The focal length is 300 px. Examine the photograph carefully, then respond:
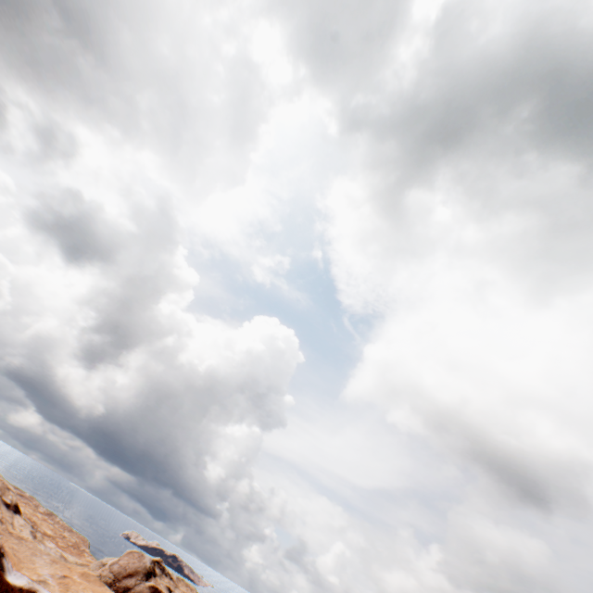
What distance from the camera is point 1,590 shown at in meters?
19.2

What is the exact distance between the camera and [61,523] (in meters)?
49.5

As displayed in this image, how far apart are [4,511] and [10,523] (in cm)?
133

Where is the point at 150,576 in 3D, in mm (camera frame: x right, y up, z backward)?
(-19042, -36572, -38688)

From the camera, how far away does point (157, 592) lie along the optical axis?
3641 cm

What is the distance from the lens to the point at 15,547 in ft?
83.4

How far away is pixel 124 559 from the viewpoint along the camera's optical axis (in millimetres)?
40344

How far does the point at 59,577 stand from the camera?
945 inches

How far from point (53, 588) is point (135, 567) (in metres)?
22.1

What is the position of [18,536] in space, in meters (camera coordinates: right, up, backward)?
(-26.18, -22.59, -27.97)

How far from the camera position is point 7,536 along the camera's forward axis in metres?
26.3

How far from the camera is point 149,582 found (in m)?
37.8

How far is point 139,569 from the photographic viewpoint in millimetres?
38969

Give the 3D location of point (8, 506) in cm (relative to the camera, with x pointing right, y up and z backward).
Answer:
(-2899, -2115, -2988)
